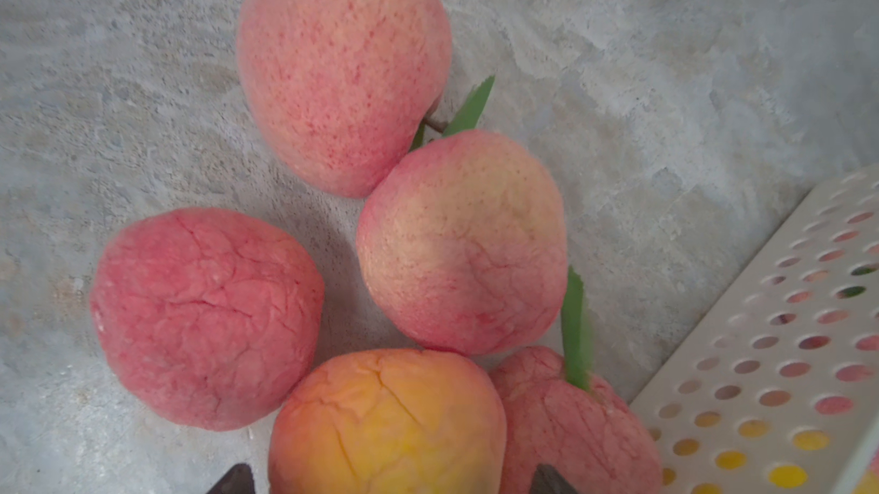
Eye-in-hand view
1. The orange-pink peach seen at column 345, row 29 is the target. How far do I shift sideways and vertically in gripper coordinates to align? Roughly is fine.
It's 0.01 m to the left and 0.10 m up in the gripper's frame.
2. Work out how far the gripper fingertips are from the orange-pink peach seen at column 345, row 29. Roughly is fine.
I'd put it at 0.11 m.
